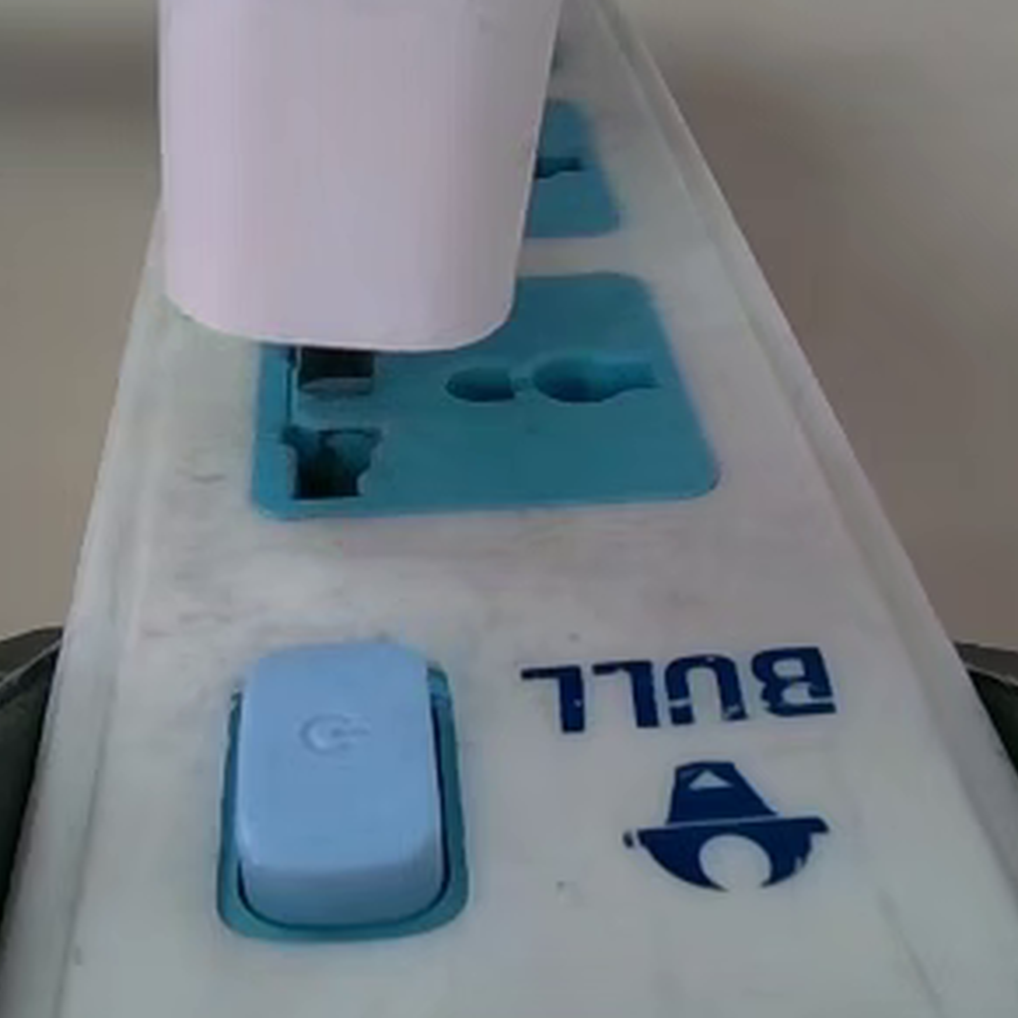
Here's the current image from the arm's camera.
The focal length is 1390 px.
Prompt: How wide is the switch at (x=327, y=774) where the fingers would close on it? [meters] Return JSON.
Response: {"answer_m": 0.011}

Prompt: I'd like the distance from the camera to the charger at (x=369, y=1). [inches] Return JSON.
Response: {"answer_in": 2.9}

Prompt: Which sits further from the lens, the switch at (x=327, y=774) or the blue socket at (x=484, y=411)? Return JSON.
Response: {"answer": "blue socket"}

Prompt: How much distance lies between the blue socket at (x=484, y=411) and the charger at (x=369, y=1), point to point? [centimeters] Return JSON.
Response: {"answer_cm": 3.4}

